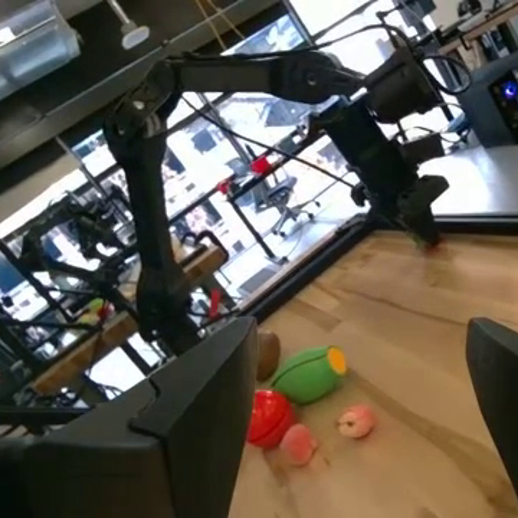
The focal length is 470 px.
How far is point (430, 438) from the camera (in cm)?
34.4
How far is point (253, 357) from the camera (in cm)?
9.6
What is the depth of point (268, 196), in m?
4.459
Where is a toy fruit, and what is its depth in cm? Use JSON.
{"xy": [308, 374], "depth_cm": 45.9}
